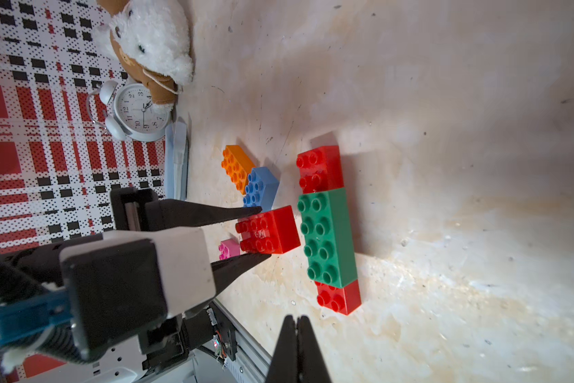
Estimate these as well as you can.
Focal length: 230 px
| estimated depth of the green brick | 16.1 cm. |
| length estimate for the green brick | 6.3 cm. |
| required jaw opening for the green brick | 3.5 cm. |
